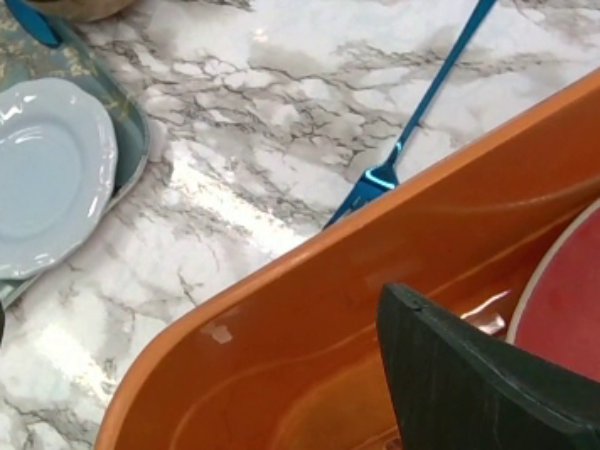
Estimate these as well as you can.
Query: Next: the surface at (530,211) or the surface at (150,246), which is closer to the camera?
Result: The surface at (530,211)
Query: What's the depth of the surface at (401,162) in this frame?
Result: ~40.3 centimetres
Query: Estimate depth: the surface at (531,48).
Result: ~40.6 centimetres
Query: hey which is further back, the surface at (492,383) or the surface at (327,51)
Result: The surface at (327,51)
